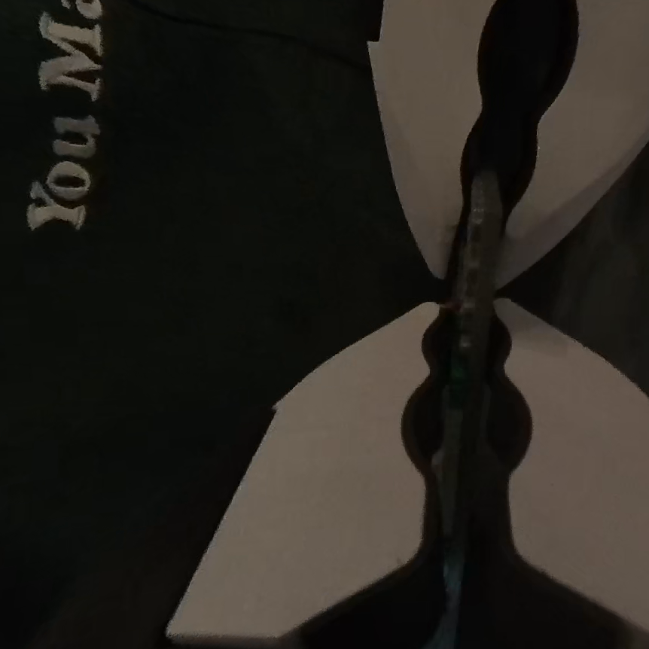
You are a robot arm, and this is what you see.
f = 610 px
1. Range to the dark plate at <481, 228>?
approx. 0.115 m
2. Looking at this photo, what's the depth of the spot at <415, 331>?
approx. 0.113 m
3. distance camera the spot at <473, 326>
approx. 0.114 m
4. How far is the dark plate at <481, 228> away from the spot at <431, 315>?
approx. 0.020 m
